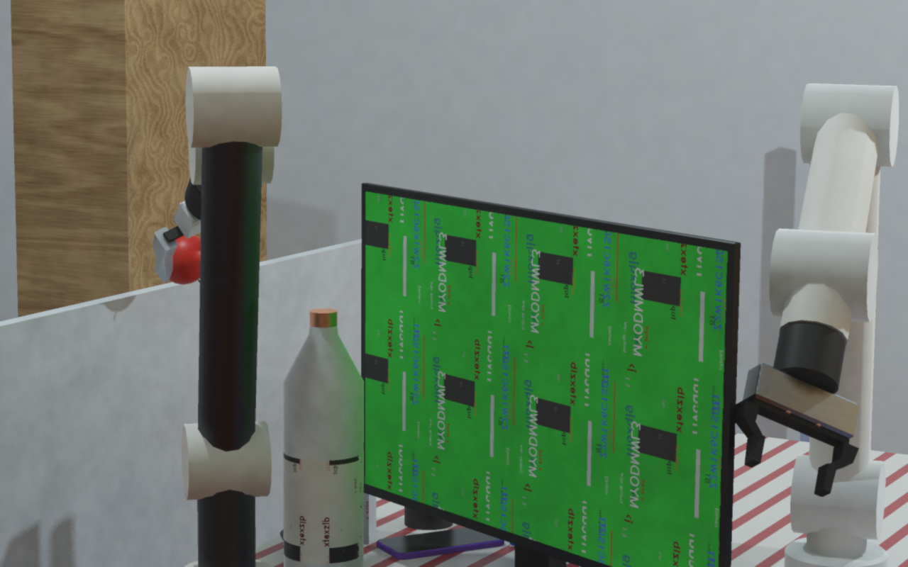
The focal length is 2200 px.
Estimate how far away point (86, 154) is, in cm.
363.0
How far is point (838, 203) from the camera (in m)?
2.210
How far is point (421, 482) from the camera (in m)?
2.452
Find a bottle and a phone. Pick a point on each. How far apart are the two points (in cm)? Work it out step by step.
Bottle: pixel (323, 451), depth ≈ 236.5 cm
Phone: pixel (437, 543), depth ≈ 258.2 cm
Gap in the image plane ≈ 17.3 cm
Depth gap = 258.2 − 236.5 = 21.7 cm
Total distance = √(gap in the image plane² + depth gap²) = √(17.3² + 21.7²) = 27.8 cm
